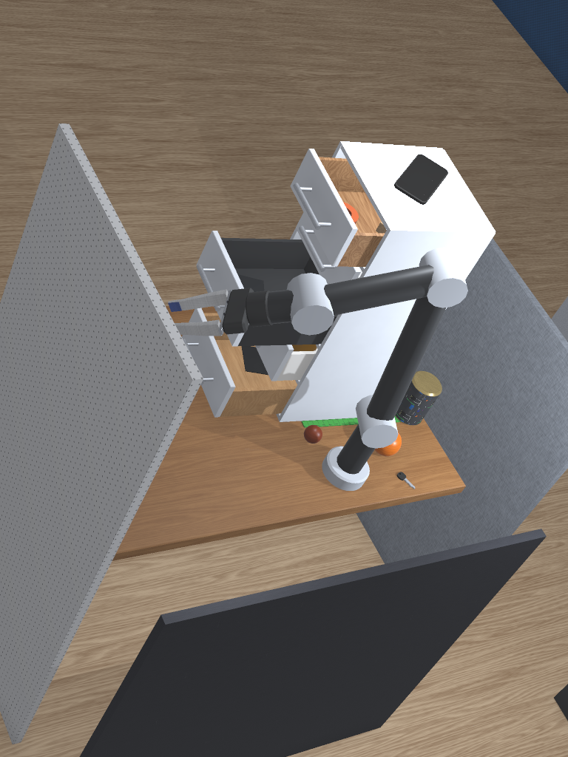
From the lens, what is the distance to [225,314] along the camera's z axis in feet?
7.800

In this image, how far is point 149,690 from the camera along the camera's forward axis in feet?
8.118

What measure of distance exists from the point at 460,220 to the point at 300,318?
1.502 ft

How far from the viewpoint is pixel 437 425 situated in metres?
3.447

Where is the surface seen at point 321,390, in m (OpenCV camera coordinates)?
(0.079, 0.026, 2.823)

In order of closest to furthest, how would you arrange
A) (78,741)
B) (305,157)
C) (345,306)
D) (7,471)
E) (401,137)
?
(345,306)
(305,157)
(7,471)
(78,741)
(401,137)

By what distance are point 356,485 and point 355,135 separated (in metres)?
2.569

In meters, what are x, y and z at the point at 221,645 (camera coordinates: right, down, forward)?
(-0.114, 0.488, 2.455)

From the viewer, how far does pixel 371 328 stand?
2.711 metres

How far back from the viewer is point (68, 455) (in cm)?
253.3

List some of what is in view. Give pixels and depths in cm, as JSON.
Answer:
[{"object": "phone", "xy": [421, 179], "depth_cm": 262.4}, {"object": "can", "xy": [418, 398], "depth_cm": 294.4}]

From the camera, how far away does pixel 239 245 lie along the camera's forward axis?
8.919ft

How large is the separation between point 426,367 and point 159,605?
0.908 meters

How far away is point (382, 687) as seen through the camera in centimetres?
307.8

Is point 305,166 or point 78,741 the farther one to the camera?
point 78,741

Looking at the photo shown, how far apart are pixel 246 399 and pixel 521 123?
10.663ft

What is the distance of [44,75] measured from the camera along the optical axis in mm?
4601

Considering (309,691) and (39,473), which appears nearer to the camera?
(39,473)
